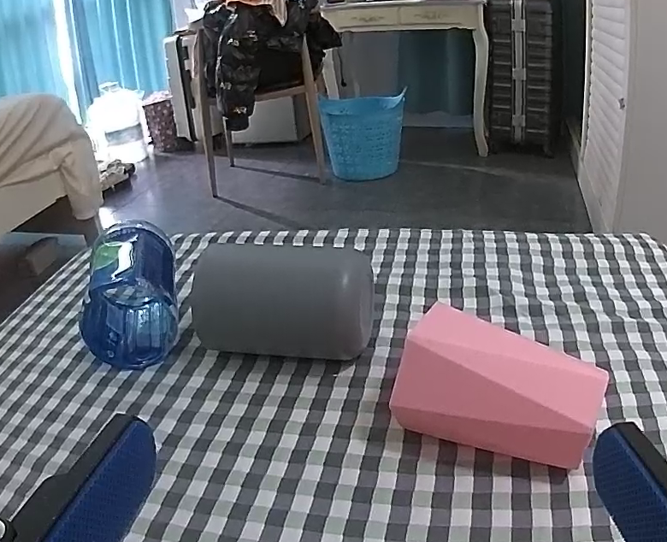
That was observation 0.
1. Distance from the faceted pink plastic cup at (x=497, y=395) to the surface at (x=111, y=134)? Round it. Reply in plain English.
Best guess: 10 feet.
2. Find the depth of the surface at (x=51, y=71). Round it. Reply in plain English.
Somewhere near 10 feet.
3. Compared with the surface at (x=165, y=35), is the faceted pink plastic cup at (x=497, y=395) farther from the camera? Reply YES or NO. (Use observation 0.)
NO
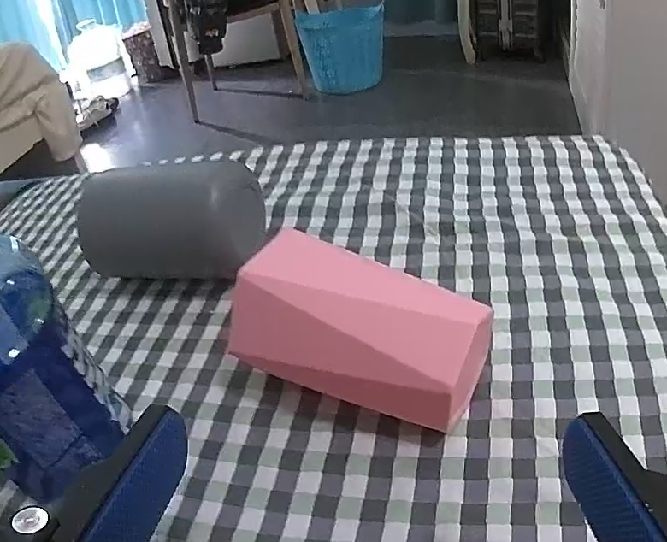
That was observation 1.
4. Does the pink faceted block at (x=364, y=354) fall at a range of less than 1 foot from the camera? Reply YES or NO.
YES
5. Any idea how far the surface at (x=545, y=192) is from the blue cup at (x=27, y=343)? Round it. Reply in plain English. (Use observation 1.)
About 1 foot apart.
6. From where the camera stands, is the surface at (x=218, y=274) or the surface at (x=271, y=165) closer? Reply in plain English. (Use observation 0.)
Closer: the surface at (x=218, y=274)
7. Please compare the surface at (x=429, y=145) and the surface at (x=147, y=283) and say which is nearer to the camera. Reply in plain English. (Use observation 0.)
That's the surface at (x=147, y=283).
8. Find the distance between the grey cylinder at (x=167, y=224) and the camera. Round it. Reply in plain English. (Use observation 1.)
Depth: 1 foot.
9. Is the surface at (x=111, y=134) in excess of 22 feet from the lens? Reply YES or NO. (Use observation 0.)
NO
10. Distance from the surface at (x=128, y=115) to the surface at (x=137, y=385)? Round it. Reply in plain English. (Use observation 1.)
Around 8 feet, point to point.
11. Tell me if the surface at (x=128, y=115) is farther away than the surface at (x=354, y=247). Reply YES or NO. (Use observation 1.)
YES
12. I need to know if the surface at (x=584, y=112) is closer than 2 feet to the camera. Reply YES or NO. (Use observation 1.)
NO
